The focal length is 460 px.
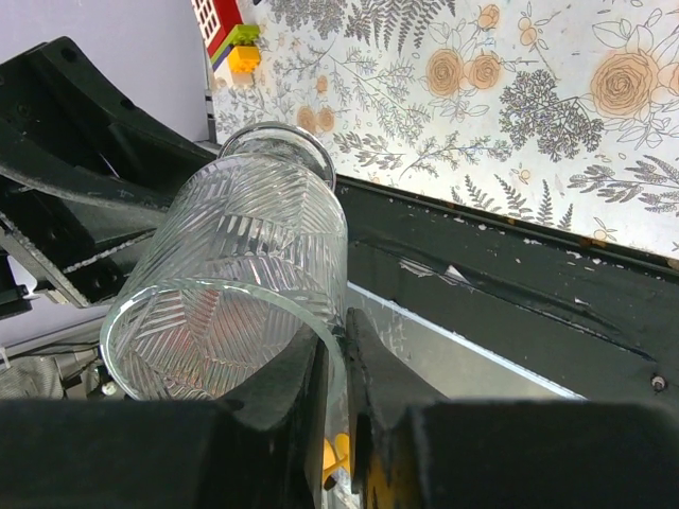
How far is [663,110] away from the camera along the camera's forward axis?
0.940 ft

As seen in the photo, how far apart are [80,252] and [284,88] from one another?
442 millimetres

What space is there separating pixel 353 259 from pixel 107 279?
369mm

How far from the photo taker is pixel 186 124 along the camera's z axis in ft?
2.747

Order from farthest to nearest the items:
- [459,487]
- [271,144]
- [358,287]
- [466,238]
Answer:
[358,287] → [466,238] → [271,144] → [459,487]

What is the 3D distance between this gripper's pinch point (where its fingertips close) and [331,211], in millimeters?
35

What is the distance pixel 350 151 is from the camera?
0.523 meters

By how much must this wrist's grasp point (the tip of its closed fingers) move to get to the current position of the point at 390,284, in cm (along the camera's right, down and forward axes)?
(5.9, 1.4, 37.4)

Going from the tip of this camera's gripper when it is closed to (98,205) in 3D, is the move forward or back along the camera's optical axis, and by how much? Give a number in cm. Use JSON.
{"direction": "forward", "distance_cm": 3.6}

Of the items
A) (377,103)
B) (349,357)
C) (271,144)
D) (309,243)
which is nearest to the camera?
(349,357)

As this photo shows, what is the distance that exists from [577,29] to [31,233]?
0.349 metres

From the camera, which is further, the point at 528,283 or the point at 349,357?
the point at 528,283

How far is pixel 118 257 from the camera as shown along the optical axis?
21.4 cm

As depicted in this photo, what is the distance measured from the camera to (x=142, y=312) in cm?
13.1

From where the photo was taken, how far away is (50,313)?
0.775 meters

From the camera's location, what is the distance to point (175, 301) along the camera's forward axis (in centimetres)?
14.4

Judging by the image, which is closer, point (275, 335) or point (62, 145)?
point (275, 335)

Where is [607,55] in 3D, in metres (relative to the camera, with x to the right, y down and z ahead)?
(0.178, -0.132, 0.303)

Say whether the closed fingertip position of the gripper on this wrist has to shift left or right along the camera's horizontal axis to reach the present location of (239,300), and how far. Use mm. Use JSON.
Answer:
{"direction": "left", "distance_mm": 34}

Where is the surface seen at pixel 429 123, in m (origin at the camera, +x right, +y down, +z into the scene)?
(0.084, -0.122, 0.429)

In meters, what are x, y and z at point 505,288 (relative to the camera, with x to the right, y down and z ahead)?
(0.148, 0.031, 0.409)

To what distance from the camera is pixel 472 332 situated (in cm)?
44.8

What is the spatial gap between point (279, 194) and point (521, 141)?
0.933 feet

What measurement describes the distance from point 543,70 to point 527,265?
15.3 cm

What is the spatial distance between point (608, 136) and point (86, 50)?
2.409 feet

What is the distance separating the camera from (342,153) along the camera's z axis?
1.756 feet

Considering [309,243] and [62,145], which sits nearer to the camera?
[309,243]
